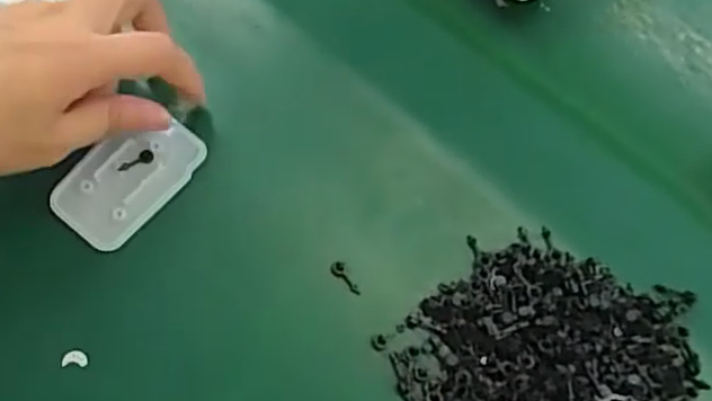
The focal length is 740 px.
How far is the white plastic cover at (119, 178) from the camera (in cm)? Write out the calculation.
Edge pixels: (74, 232), (182, 124)
Actual span ~ 7.1 cm
Span in the image = sqrt((182 - 74)**2 + (232 - 124)**2) = 153 px
Distance = focal length * actual span / span in the image = 740 * 7.1 / 153 = 34.3 cm
